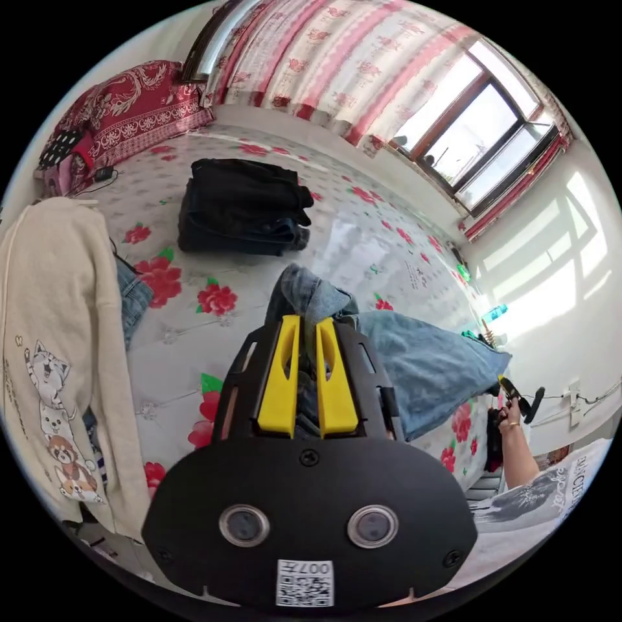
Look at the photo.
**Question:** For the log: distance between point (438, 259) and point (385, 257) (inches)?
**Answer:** 29.6 in.

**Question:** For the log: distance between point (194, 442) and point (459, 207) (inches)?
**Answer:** 86.7 in.

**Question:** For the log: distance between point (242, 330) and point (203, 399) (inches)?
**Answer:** 5.8 in.

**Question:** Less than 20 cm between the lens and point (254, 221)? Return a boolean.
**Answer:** False

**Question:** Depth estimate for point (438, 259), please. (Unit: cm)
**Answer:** 110.4 cm.

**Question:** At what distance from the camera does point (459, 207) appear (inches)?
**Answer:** 46.4 in.

